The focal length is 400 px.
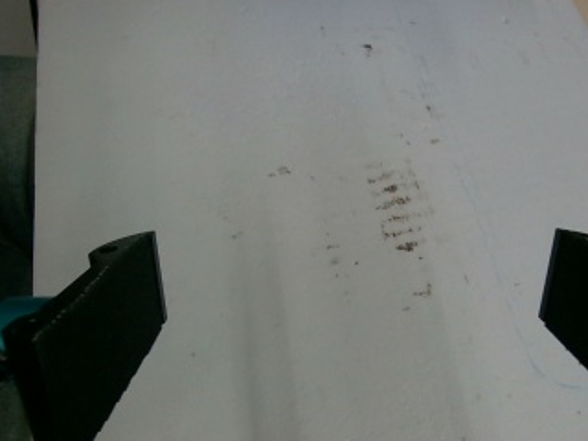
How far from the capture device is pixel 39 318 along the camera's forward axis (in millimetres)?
64

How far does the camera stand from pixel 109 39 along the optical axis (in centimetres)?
30.8

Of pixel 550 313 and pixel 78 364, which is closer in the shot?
pixel 78 364

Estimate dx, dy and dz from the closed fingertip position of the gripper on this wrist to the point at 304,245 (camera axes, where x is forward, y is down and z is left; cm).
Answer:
(15.9, 0.8, 0.6)

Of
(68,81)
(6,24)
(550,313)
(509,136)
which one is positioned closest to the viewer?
(550,313)

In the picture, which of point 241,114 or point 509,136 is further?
point 509,136

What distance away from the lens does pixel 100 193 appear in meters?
0.27

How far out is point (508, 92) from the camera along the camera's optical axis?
34.4 centimetres

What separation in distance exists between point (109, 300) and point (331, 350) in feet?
0.63

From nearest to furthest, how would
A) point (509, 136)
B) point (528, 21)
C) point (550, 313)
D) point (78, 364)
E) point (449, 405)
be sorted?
point (78, 364)
point (550, 313)
point (449, 405)
point (509, 136)
point (528, 21)

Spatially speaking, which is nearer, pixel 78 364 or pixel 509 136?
pixel 78 364

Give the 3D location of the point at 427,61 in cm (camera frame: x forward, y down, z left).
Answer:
(34.4, -13.9, -11.7)

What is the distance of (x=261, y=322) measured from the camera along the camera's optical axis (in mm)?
250

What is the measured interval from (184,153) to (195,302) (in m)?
0.10

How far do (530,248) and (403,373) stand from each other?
0.14 metres

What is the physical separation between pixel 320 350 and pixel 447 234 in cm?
12.5

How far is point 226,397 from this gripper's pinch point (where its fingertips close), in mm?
162

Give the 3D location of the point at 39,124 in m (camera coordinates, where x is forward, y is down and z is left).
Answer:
(0.277, -0.066, 0.174)

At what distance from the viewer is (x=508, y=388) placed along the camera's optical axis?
25.5cm

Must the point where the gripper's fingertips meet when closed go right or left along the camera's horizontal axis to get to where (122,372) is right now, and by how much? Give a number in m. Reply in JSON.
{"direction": "left", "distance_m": 0.047}

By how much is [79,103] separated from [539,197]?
13.92 inches

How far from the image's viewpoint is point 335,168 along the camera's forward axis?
0.967ft

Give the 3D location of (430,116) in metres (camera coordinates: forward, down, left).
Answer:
(0.323, -0.085, -0.112)

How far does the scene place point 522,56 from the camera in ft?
1.19

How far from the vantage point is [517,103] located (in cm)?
34.1

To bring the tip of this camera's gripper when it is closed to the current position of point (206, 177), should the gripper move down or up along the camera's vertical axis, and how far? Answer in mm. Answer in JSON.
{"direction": "up", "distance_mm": 38}

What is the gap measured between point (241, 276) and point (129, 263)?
175 millimetres
